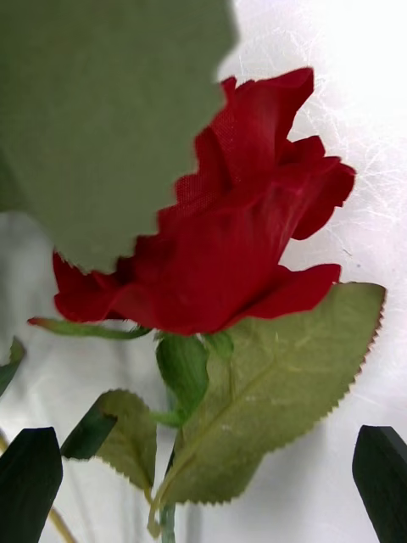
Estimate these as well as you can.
(1) What depth would a depth sensor at the camera report for the point at column 94, row 373 in inches?
Solution: 5.3 in.
(2) I want the one farther from the camera, the point at column 348, row 36 or the point at column 68, row 424.
Solution: The point at column 68, row 424.
(3) Tell me the distance between the camera and the point at column 169, row 450. (in inches)
Solution: 5.3 in.
(4) How far back is the point at column 63, row 362 relative to the point at column 247, row 372, as seen by the camera in inches?
Solution: 1.5 in.
(5) I'd like the distance from the camera to the point at column 250, row 75. (in inches)
Solution: 4.6 in.
(6) What is the distance between the point at column 348, row 36 and the point at column 169, row 450, measured point to point in inches?
Solution: 6.5 in.
